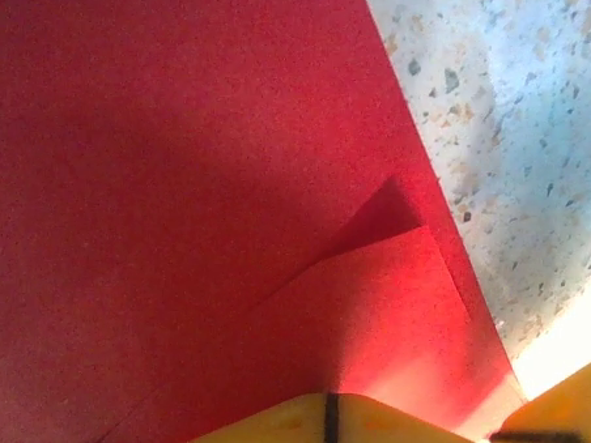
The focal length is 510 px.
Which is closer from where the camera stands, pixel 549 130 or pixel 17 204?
pixel 17 204

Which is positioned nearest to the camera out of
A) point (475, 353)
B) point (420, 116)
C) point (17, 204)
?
point (17, 204)

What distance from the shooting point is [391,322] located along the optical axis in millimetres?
90

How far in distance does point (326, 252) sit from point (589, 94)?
0.196ft

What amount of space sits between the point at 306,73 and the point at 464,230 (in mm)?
45

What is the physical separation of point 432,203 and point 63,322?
0.057 meters

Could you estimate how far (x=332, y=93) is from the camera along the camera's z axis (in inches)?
2.65

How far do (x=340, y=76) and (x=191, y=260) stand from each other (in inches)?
1.22

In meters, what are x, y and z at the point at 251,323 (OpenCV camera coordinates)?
(-0.006, 0.015, 0.076)

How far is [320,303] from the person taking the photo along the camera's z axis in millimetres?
81

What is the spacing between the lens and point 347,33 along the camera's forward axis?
0.213 feet

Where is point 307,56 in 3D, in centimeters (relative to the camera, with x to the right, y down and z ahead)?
(0.2, -2.0, 6.4)

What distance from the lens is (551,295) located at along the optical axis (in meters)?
0.115

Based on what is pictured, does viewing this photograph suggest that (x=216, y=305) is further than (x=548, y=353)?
No

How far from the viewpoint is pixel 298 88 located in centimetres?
6.5

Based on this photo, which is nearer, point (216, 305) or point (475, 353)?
point (216, 305)

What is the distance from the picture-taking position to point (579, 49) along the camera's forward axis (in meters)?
0.086

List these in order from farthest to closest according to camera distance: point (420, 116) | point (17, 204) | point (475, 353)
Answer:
point (475, 353) > point (420, 116) > point (17, 204)

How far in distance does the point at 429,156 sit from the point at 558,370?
0.088 metres

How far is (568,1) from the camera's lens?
0.081 meters

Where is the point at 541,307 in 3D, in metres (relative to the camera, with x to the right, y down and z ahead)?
(0.058, 0.020, 0.115)

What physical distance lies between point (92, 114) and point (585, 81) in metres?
0.084

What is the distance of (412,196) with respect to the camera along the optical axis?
0.266 ft
